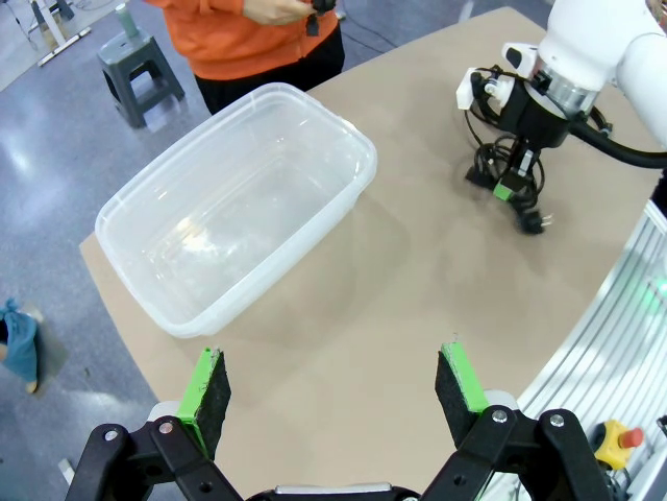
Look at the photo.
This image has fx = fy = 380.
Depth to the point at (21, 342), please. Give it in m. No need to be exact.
Approximately 1.17 meters.
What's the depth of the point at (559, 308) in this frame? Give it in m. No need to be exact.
I'd estimate 0.50 meters.
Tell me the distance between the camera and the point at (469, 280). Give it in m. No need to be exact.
Close to 0.52 meters.
